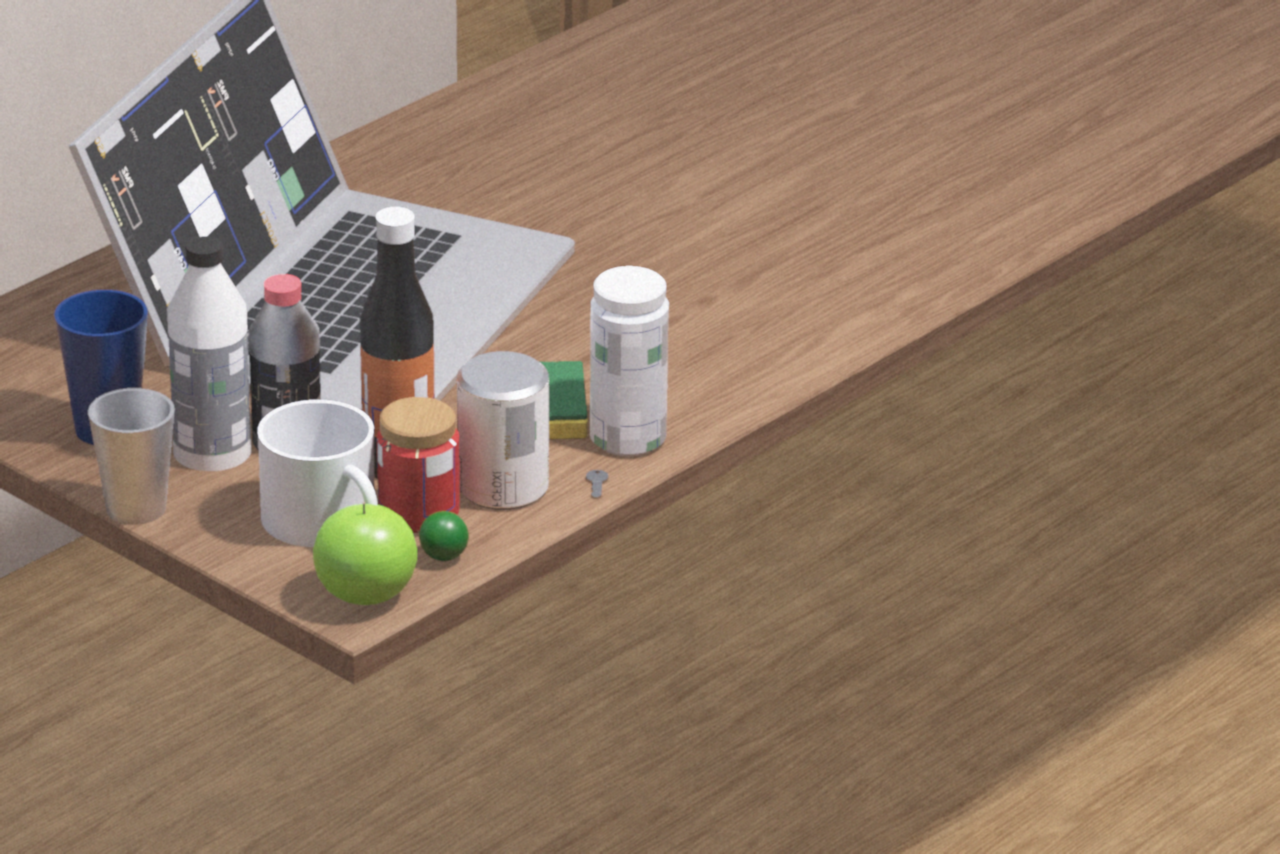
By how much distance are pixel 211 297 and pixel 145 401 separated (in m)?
0.099

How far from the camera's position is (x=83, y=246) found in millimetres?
5252

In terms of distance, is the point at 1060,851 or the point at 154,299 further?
the point at 1060,851

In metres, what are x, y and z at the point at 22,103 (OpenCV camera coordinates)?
(-0.646, -0.338, 5.103)

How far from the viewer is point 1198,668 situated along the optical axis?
5229mm

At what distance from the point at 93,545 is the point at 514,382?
1595 mm

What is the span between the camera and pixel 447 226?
433.2 centimetres

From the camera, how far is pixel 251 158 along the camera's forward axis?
4.265 meters

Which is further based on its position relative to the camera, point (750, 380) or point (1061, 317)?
point (1061, 317)

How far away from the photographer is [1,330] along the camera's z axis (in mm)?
4189

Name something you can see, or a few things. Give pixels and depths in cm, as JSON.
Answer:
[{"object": "bottle", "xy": [282, 351], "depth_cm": 396.4}, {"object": "cup", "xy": [100, 348], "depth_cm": 396.8}]

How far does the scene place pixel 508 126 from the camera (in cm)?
452.2

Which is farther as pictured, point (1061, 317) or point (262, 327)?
point (1061, 317)

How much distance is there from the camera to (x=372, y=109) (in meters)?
5.527

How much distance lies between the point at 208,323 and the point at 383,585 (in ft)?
0.942

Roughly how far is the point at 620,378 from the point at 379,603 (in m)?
0.299

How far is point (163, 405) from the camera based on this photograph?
154.23 inches

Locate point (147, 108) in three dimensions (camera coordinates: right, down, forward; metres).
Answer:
(-0.418, -0.270, 4.143)
